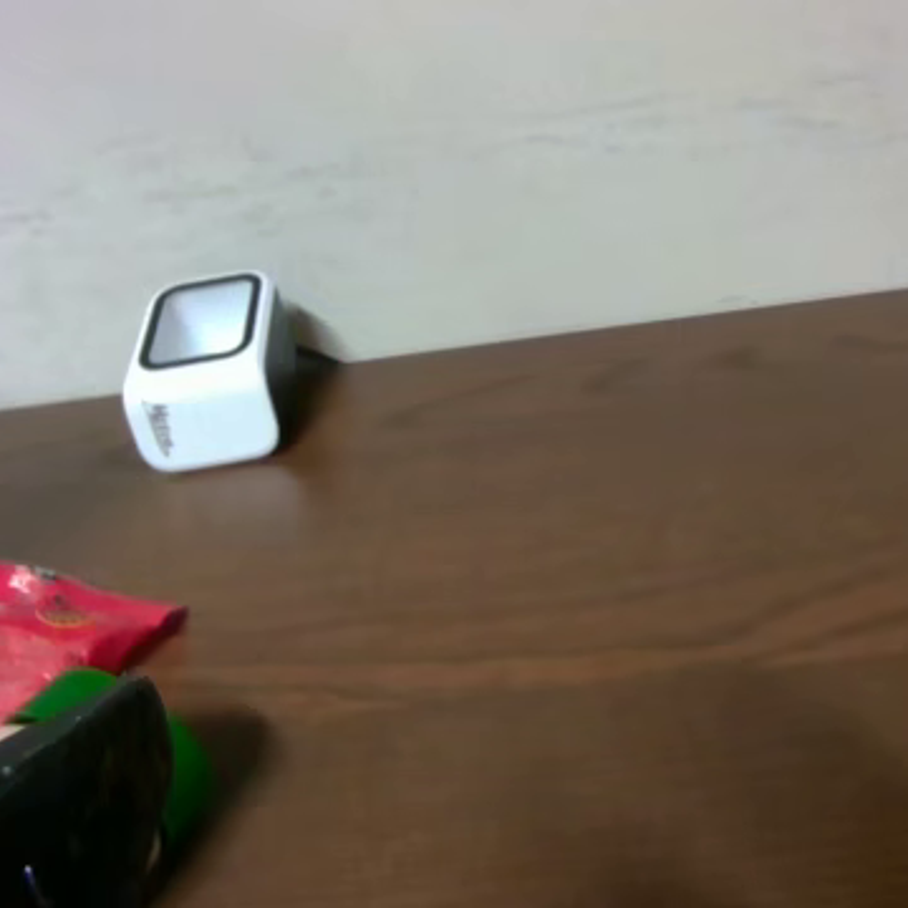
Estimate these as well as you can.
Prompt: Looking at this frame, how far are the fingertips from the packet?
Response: 342 mm

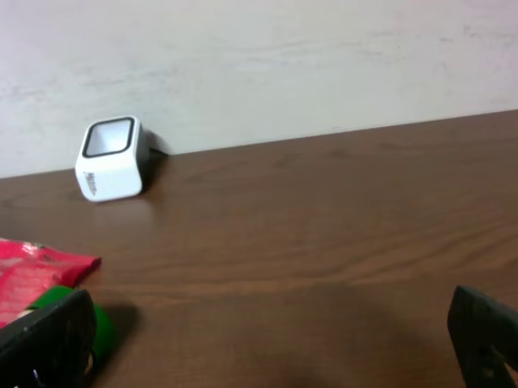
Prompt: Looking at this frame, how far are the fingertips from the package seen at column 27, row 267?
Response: 342 mm

